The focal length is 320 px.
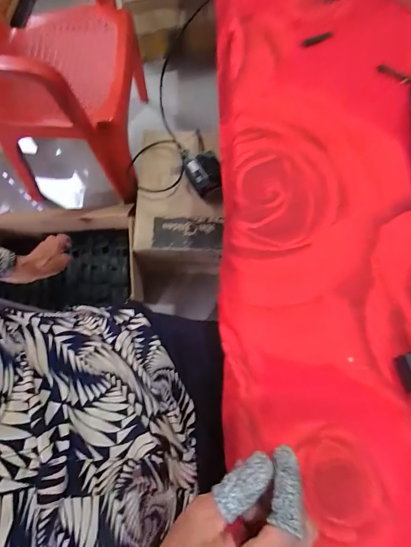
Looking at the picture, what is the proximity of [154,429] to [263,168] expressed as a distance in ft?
1.01

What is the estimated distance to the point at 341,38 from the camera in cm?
43.3

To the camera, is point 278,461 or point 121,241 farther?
point 121,241

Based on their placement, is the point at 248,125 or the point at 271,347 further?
the point at 248,125

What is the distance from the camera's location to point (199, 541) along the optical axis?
24.0cm

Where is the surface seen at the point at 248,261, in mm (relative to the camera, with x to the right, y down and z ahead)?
(45, -17, 353)

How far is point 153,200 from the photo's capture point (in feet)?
2.28

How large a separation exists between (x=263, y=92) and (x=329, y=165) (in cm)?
14.1

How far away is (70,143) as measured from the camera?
5.289 ft

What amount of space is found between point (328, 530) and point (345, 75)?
19.81 inches

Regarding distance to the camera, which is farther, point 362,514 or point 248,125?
point 248,125

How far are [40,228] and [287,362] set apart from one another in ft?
2.08

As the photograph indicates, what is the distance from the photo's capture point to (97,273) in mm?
763

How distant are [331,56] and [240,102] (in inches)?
5.99

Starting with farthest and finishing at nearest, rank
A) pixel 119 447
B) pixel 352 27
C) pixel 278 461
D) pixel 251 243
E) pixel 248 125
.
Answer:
1. pixel 352 27
2. pixel 248 125
3. pixel 251 243
4. pixel 119 447
5. pixel 278 461

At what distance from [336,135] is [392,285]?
19.7 centimetres

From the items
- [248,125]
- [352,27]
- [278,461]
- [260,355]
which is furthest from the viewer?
[352,27]

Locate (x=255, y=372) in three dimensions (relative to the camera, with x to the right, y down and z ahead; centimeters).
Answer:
(4.4, 8.9, 31.6)

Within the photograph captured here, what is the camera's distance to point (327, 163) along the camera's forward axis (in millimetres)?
386

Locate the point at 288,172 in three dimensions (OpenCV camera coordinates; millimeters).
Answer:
(99, -125, 376)

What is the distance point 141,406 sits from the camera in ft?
1.05

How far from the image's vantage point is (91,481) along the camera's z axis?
26.1 cm

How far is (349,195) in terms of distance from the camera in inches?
14.77
